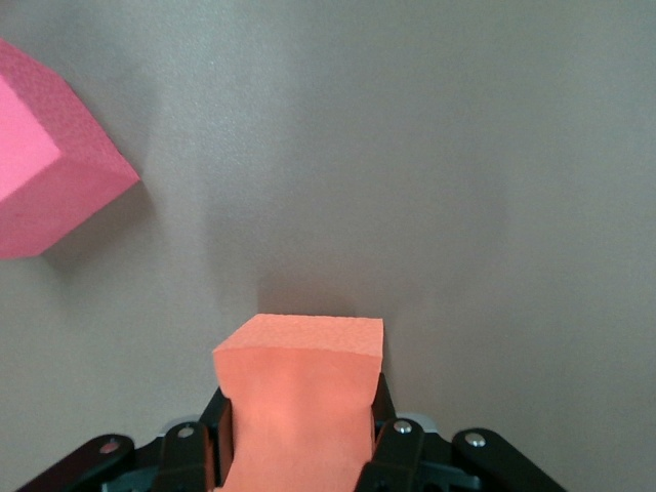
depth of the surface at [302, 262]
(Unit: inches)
7.5 in
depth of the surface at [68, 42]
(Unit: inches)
7.2 in
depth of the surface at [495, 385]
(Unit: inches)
7.8 in
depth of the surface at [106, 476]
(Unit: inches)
3.8 in
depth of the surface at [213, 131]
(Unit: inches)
7.3 in
